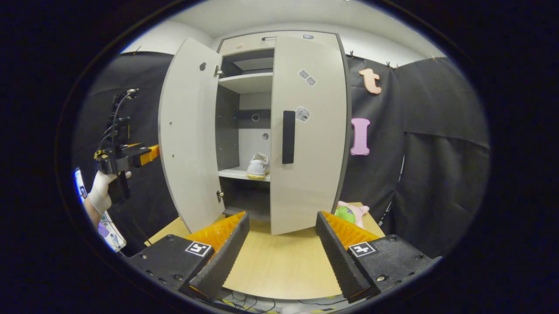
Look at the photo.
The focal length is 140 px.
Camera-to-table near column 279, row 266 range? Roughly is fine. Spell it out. Thirty-nine centimetres
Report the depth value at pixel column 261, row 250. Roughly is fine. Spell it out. Forty-seven centimetres
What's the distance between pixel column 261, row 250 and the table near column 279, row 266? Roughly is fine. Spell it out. Eleven centimetres
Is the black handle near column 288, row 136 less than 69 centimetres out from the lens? Yes
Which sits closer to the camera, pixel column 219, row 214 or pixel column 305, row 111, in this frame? Pixel column 305, row 111
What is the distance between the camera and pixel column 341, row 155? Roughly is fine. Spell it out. Forty-four centimetres
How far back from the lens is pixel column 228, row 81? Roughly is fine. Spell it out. Forty-six centimetres
